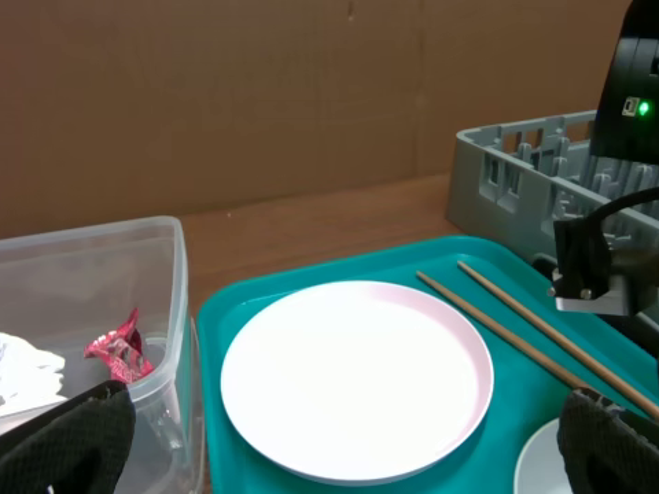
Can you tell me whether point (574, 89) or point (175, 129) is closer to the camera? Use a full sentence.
The nearer to the camera, of point (574, 89) and point (175, 129), is point (175, 129).
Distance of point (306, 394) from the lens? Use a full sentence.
From the lens, point (306, 394) is about 30.5 centimeters away.
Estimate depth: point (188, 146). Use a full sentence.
In camera coordinates, point (188, 146) has a depth of 56.1 centimeters.
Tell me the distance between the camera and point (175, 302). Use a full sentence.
The estimated depth of point (175, 302) from the camera is 24.7 centimeters.
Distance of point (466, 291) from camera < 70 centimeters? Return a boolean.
True
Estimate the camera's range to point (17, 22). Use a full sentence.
Along the camera's viewing axis, point (17, 22) is 46.3 centimeters out.
